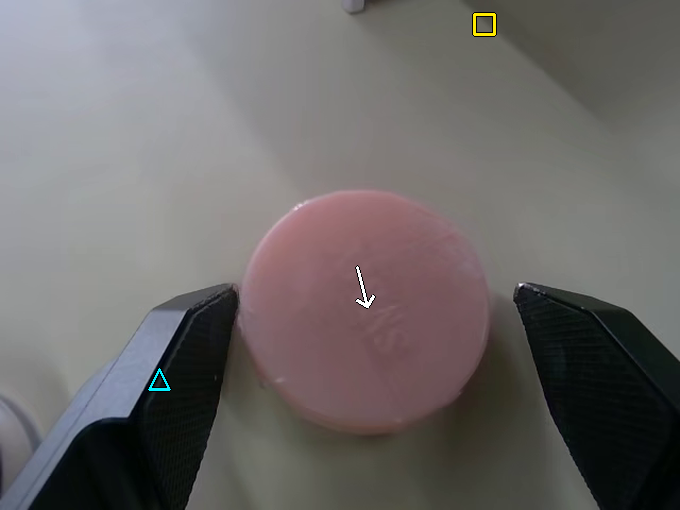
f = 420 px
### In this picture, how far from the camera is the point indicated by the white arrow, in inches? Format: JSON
{"value_in": 3.4}

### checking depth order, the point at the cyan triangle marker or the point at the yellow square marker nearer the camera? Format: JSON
{"value": "point at the cyan triangle marker"}

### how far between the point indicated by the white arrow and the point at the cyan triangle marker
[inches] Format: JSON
{"value_in": 1.6}

